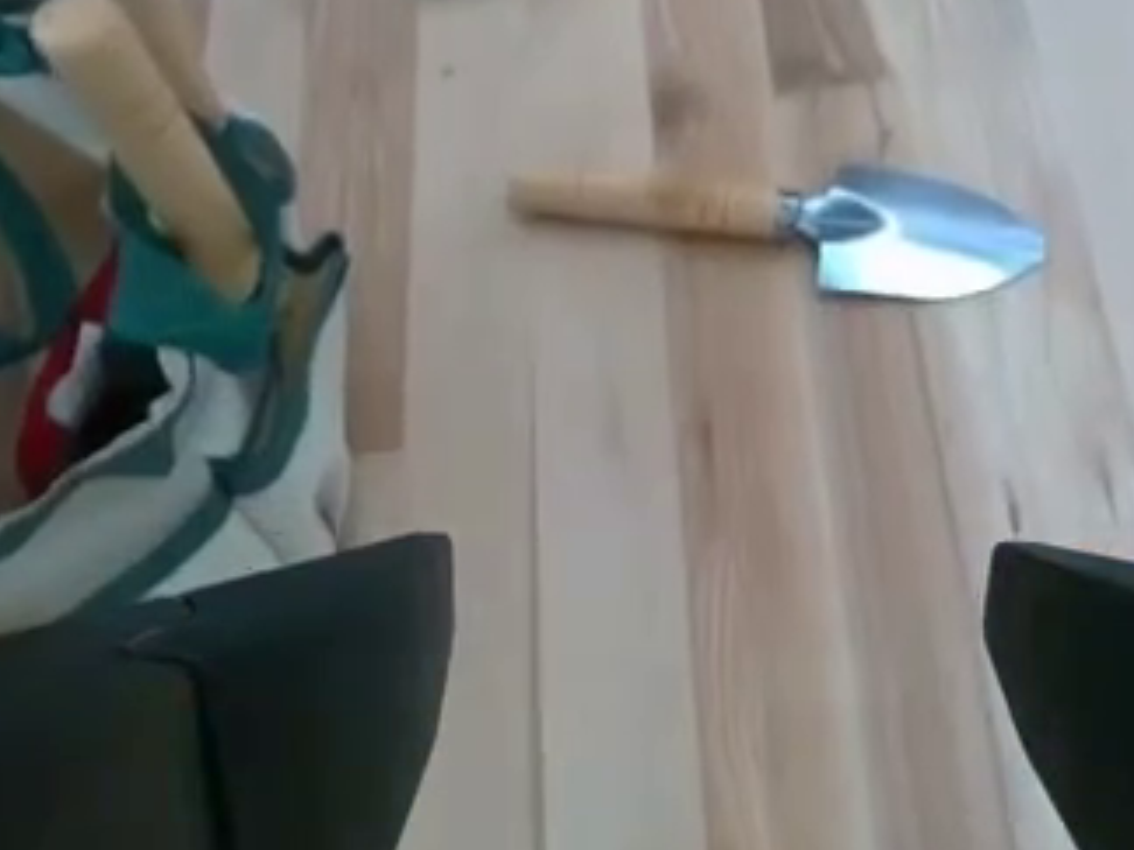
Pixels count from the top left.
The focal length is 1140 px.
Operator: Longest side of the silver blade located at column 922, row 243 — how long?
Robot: 76 mm
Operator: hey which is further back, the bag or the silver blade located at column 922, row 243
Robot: the silver blade
